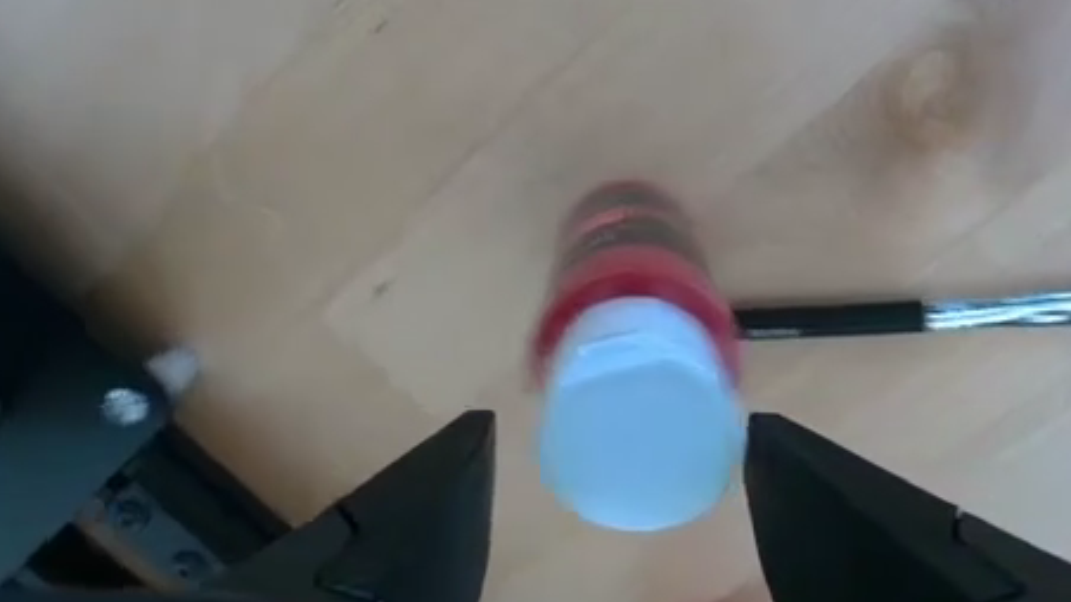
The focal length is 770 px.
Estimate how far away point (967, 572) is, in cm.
6.2
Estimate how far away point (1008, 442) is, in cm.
20.0
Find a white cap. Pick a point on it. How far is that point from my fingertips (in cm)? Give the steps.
Where the fingertips would meet: at (618, 445), depth ≈ 11.0 cm
White cap: at (643, 418), depth ≈ 9.9 cm
Forward = object depth − fingertip depth = 9.9 − 11.0 = -1.1 cm
Right of the fingertips ≈ 0.2 cm
Down from the fingertips ≈ -0.5 cm
Straight-line distance = √(forward² + right² + down²) = √((-1.1)² + 0.2² + (-0.5)²) = 1.2 cm
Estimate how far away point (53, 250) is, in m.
0.207
